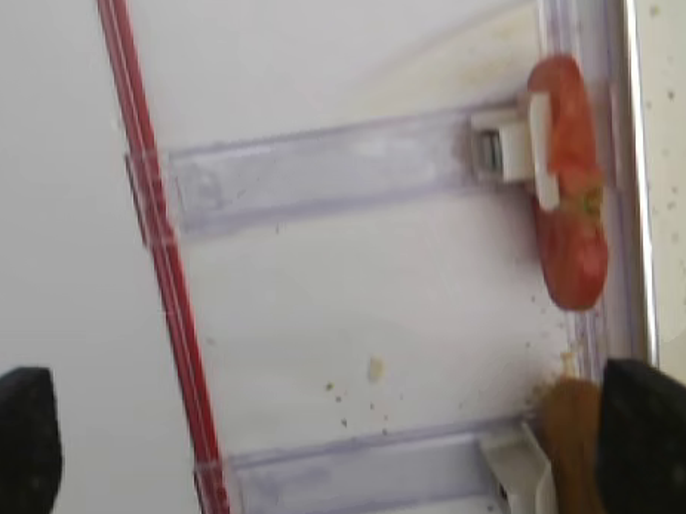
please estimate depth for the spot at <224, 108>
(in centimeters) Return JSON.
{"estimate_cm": 28.2}
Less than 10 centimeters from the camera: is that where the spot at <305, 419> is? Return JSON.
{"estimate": false}
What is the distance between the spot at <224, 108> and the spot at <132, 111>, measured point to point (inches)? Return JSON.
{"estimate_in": 1.4}
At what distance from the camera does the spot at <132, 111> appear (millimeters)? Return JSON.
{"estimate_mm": 281}
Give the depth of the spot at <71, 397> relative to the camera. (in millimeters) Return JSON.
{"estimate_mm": 308}
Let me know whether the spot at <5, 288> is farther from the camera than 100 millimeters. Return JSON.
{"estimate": true}
